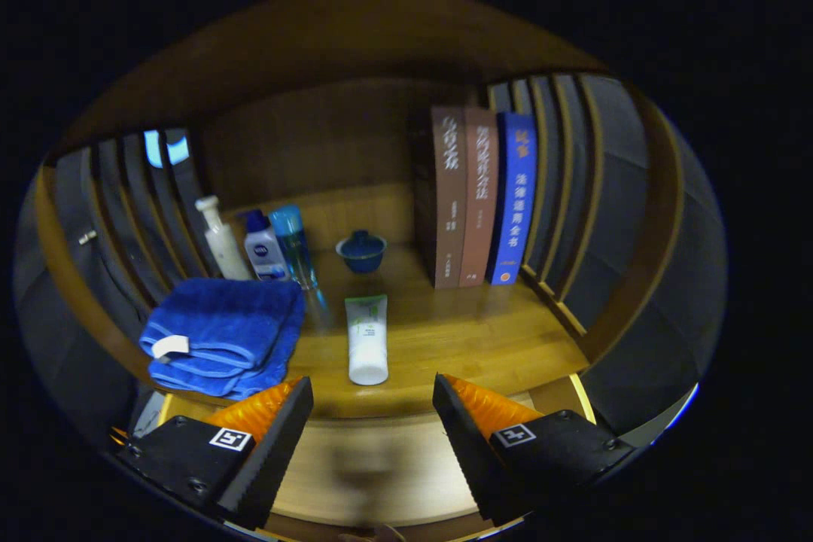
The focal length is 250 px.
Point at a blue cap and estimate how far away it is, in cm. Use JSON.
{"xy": [286, 215], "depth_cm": 28.8}
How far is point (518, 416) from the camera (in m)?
0.077
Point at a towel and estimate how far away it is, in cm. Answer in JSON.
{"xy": [239, 317], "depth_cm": 23.0}
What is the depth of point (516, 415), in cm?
7.8
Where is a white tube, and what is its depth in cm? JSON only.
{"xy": [366, 309], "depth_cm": 28.8}
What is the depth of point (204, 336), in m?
0.207
